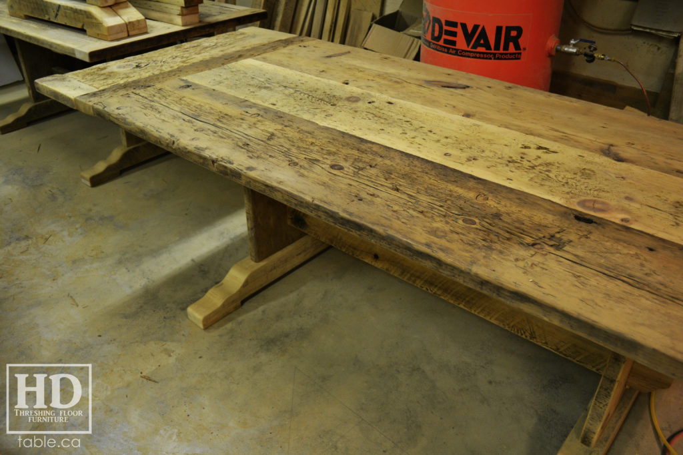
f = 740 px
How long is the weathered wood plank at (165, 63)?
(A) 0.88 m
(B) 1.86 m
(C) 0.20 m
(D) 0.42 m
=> A
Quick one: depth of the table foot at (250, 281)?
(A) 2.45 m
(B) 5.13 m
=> A
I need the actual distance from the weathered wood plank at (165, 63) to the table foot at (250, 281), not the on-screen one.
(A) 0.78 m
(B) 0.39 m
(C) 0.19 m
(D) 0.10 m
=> A
